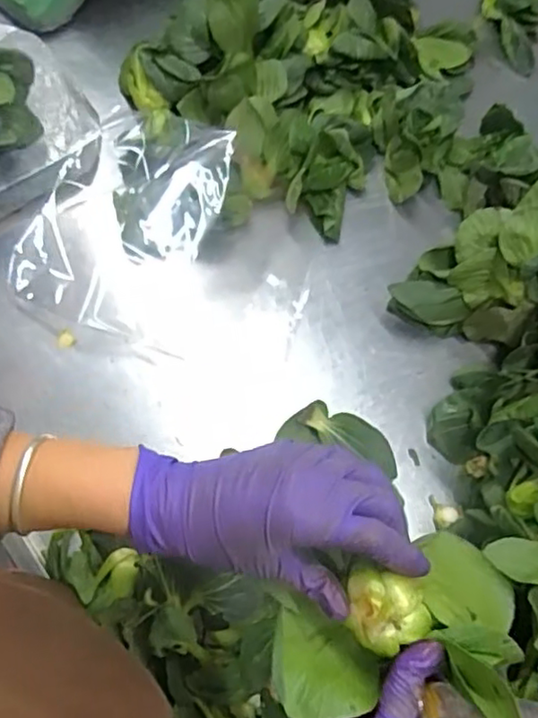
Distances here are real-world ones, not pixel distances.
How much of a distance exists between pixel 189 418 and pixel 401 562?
31.9cm

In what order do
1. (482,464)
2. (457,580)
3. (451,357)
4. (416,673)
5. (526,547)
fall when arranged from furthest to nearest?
1. (451,357)
2. (482,464)
3. (526,547)
4. (457,580)
5. (416,673)

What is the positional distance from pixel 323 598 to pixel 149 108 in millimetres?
575

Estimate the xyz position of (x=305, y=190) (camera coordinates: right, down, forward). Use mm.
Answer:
(36, -176, 703)

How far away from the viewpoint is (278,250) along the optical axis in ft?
2.283

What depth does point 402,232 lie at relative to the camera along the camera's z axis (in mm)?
734

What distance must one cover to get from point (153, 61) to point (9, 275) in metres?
0.286

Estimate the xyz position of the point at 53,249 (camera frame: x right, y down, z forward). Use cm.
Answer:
(-21.5, -10.7, 62.8)

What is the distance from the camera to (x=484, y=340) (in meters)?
0.680

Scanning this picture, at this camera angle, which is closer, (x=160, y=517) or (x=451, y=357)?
(x=160, y=517)

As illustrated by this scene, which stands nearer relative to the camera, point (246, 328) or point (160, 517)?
point (160, 517)

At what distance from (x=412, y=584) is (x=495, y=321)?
34.7cm

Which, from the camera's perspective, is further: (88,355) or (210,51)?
(210,51)

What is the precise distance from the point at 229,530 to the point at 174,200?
1.287 feet

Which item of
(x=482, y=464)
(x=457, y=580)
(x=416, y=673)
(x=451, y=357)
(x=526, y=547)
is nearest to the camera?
(x=416, y=673)

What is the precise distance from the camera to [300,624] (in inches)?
15.35

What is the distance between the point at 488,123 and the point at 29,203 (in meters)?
0.510

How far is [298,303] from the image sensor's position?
0.676 meters

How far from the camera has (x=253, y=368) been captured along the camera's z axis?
646 millimetres

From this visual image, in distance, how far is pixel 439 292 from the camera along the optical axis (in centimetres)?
63.9

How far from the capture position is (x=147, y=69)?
0.722m

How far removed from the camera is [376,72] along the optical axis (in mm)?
758

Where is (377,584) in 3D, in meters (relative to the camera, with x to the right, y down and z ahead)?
(0.063, 0.132, 0.361)
